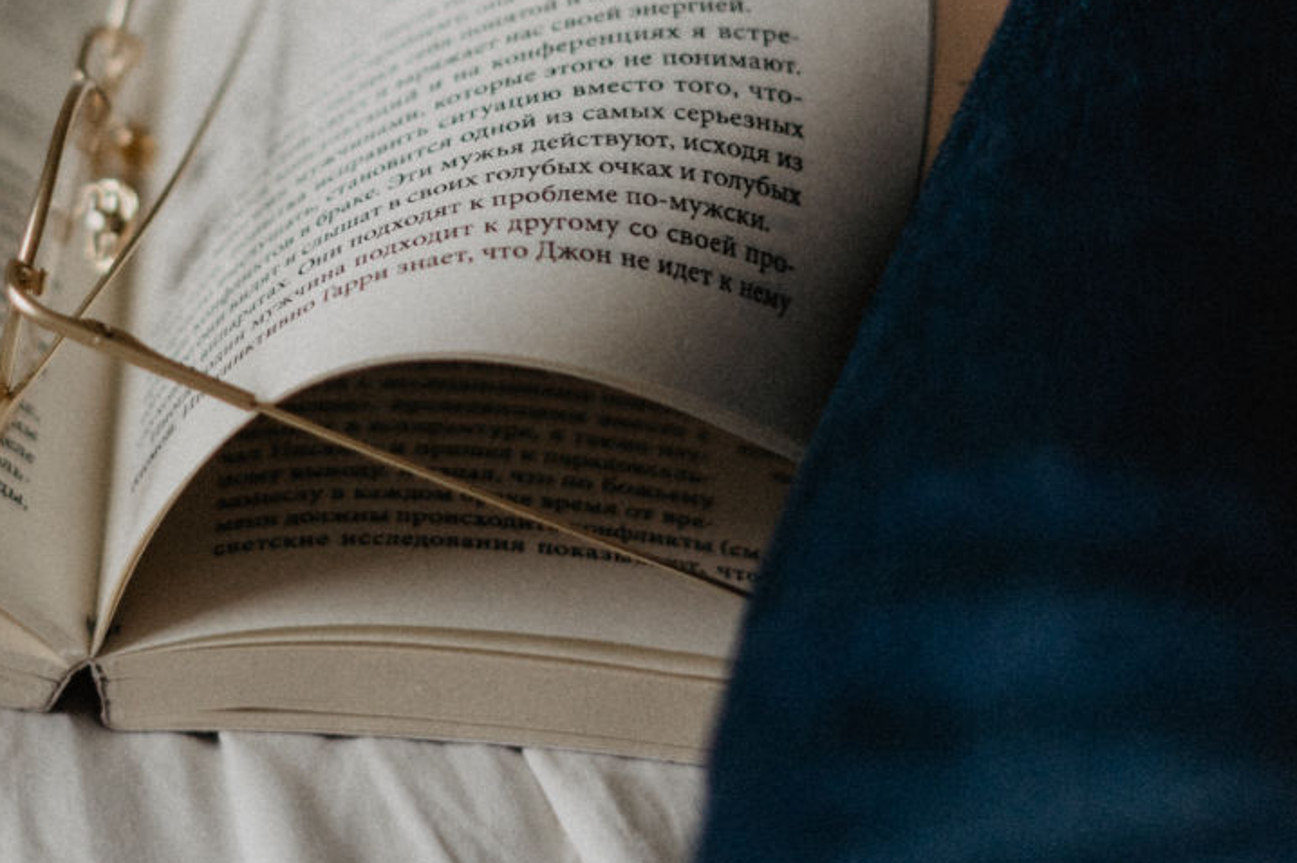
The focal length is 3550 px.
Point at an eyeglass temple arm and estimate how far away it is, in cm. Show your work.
Pixel: (306, 425)
Edges: (9, 322), (743, 591)
Size in the image = sqrt((743 - 9)^2 + (591 - 322)^2) = 782 px
True size: about 10.1 cm
Distance from the camera = focal length * true size / size in the image = 3550 * 10.1 / 782 = 45.9 cm
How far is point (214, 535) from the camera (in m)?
0.469
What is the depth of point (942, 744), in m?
0.362
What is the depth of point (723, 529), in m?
0.466
